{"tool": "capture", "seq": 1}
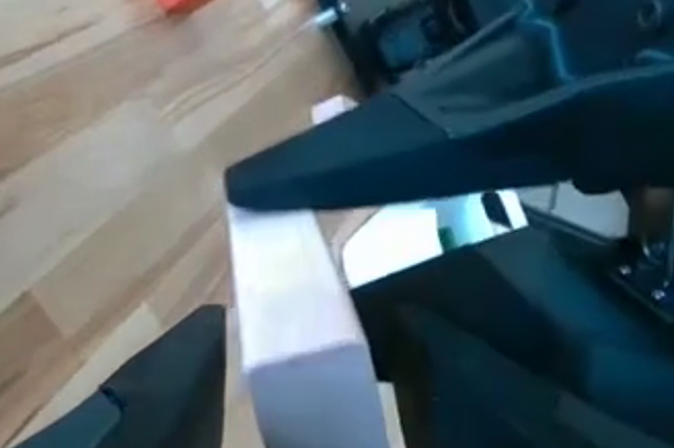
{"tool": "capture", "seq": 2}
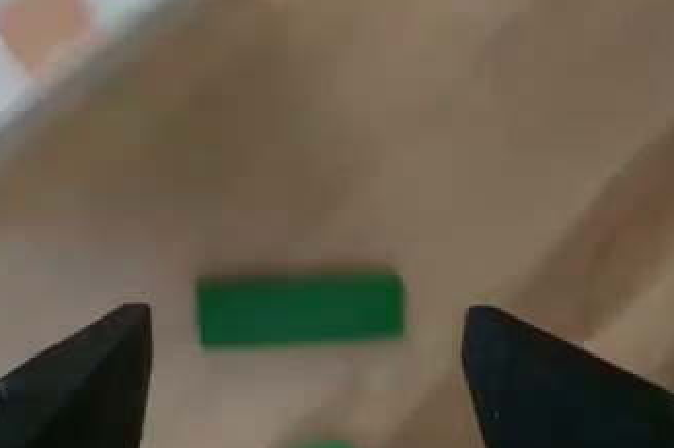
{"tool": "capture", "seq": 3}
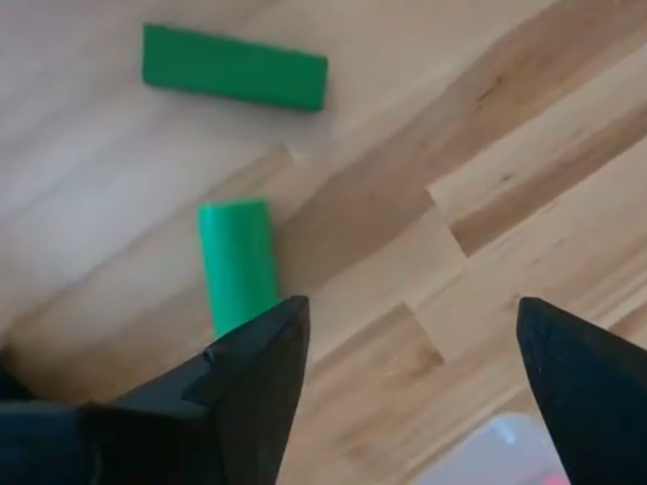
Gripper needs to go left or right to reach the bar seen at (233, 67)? left
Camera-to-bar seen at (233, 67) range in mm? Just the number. 185
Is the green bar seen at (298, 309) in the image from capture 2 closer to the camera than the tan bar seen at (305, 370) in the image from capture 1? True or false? false
